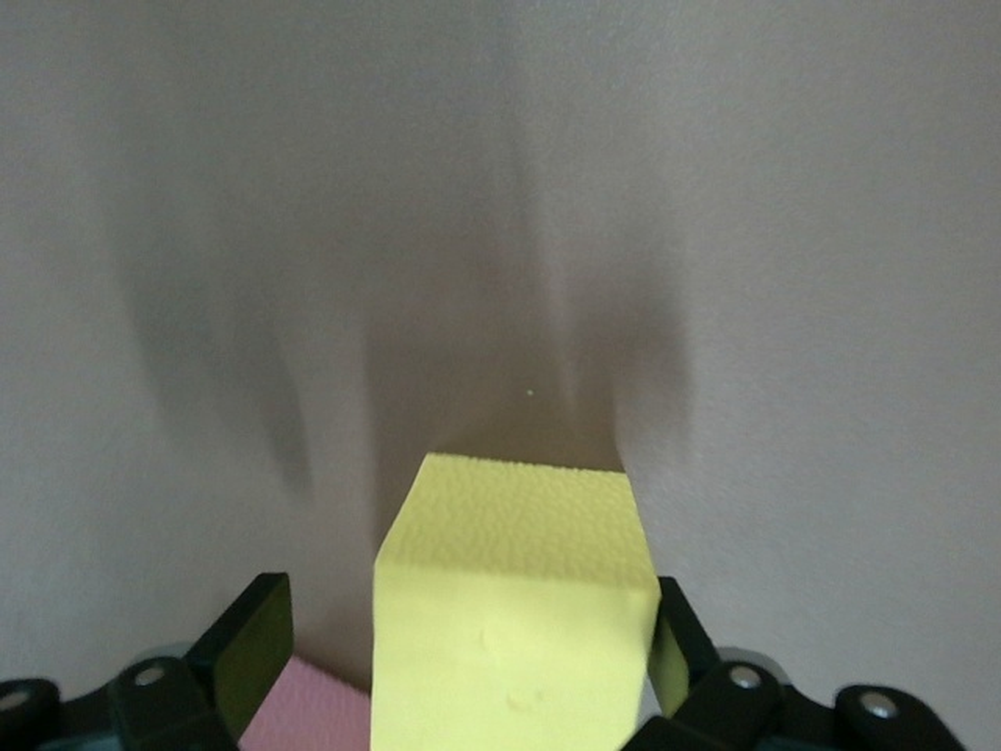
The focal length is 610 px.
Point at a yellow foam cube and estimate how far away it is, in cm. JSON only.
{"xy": [520, 593], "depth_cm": 12.6}
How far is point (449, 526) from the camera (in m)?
0.14
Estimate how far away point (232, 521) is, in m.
0.19
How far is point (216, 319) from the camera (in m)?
0.18
